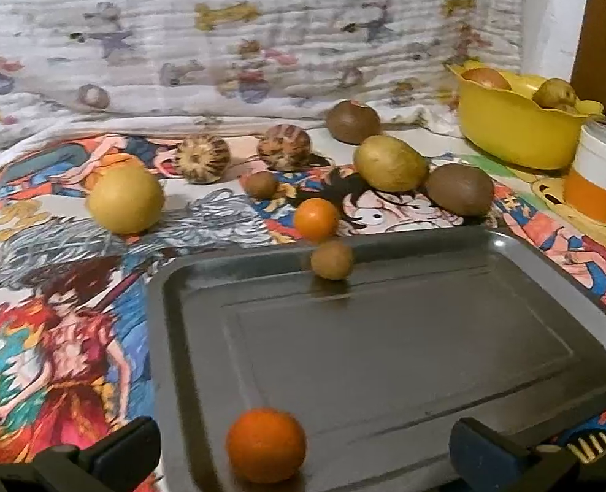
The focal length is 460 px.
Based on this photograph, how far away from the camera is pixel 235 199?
1.348 feet

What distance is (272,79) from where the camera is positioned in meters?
0.506

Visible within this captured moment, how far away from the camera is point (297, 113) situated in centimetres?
54.3

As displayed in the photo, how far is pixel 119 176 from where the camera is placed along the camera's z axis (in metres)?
0.342

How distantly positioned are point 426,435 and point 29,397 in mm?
220

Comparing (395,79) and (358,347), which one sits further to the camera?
(395,79)

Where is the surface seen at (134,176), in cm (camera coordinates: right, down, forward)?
(-13.4, -5.8, 34.5)

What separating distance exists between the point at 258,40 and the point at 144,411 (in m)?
0.410

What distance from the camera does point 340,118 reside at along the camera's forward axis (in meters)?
0.531

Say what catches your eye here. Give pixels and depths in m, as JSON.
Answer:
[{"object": "orange", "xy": [266, 445], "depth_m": 0.173}, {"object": "small brown fruit", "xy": [332, 260], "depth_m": 0.308}]

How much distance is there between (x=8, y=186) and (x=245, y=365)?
1.098ft

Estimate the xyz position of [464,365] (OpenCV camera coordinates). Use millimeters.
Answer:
(97, 70, 253)

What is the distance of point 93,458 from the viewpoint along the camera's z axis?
3.63 inches

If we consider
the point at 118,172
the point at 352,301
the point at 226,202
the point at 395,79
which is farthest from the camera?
the point at 395,79

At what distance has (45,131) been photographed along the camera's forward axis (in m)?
0.446

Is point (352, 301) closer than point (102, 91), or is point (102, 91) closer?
point (352, 301)

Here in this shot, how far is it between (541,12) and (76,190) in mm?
704

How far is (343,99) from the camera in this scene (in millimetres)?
568
